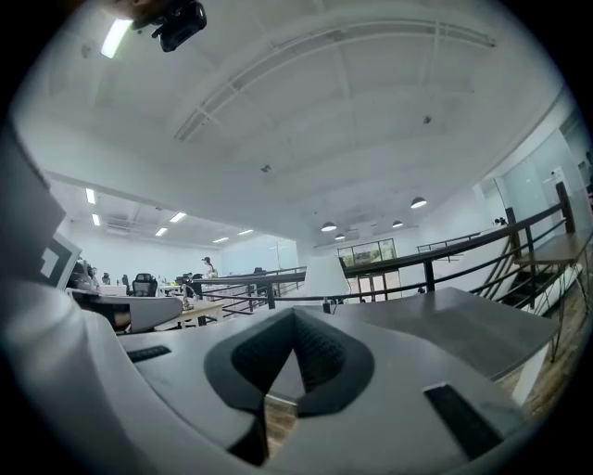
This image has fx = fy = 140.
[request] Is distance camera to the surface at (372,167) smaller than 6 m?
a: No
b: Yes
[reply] b: Yes
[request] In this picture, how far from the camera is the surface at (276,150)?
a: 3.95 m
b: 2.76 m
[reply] b: 2.76 m
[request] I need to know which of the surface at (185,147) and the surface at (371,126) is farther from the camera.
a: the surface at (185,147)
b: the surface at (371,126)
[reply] b: the surface at (371,126)
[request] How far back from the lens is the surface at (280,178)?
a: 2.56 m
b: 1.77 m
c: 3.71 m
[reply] c: 3.71 m
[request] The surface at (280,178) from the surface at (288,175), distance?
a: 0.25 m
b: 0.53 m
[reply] a: 0.25 m
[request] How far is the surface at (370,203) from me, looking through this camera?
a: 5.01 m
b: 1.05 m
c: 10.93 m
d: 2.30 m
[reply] a: 5.01 m
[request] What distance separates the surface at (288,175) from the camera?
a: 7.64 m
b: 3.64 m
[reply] b: 3.64 m
